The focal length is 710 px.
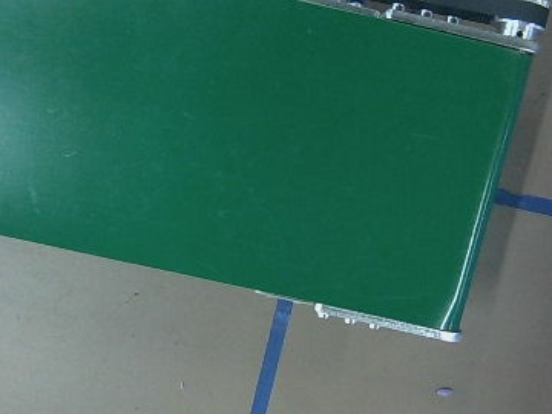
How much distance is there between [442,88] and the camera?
36.3 cm

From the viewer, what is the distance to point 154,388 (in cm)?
45.2

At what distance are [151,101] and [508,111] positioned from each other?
0.18 m

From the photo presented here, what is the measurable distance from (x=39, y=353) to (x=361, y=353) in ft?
0.67

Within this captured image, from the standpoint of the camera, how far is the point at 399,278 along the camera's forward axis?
0.38 meters

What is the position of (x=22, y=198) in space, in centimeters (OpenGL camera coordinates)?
(-13.2, 0.4, -36.8)

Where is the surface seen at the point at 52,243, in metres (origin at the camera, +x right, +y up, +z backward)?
(-0.117, -0.019, -0.372)

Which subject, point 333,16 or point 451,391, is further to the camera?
point 451,391

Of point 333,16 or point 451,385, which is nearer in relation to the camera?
point 333,16

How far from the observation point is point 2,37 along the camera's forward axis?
1.174ft

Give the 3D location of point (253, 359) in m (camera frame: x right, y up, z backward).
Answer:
(-0.014, -0.098, -0.450)

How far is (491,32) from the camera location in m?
0.37

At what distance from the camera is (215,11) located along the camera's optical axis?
1.169 feet

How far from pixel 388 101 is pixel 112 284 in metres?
0.21

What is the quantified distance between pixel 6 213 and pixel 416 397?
0.897 ft

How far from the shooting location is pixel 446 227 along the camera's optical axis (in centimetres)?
37.3

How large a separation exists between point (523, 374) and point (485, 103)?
0.19m

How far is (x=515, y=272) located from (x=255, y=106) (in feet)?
0.67

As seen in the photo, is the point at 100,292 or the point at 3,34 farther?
the point at 100,292

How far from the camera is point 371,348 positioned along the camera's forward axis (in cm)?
45.0

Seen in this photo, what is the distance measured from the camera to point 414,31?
358 millimetres
